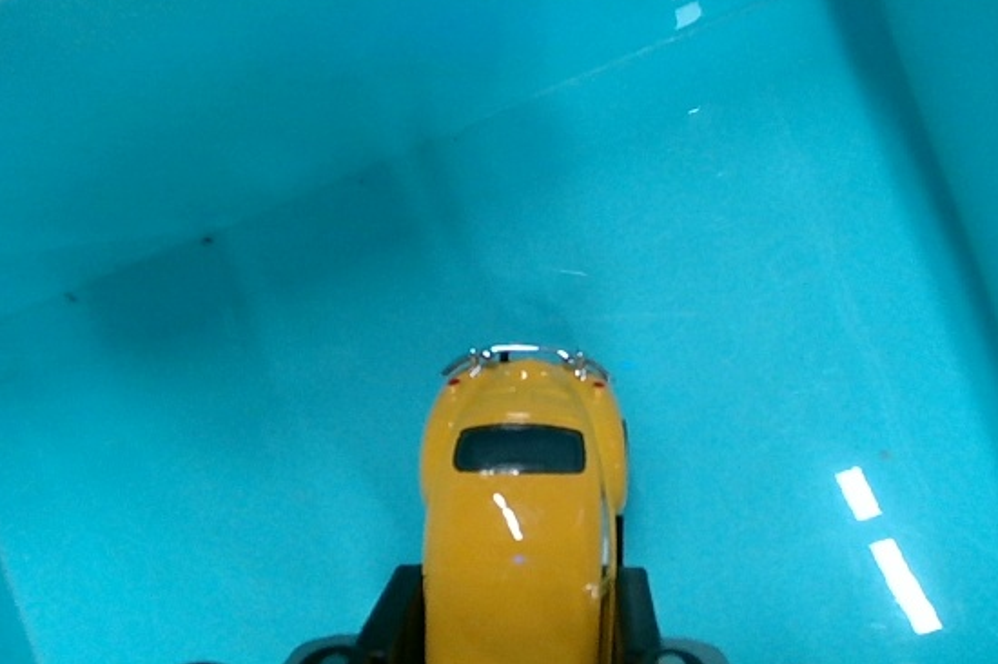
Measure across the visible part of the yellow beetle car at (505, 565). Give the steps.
True size ≈ 4.0 cm
Edges: (424, 563), (616, 570)
Size in the image = √((616 - 424)² + (570 - 563)²) = 192 px
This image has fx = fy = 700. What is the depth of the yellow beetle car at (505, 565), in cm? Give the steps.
Distance from the camera = focal length · true size / size in the image = 700 · 4.0 / 192 = 14.6 cm
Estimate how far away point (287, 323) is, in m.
0.207
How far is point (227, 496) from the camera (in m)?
0.211
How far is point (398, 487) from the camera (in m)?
0.206
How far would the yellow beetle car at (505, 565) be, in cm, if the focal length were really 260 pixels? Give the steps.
Distance from the camera = focal length · true size / size in the image = 260 · 4.0 / 192 = 5.4 cm
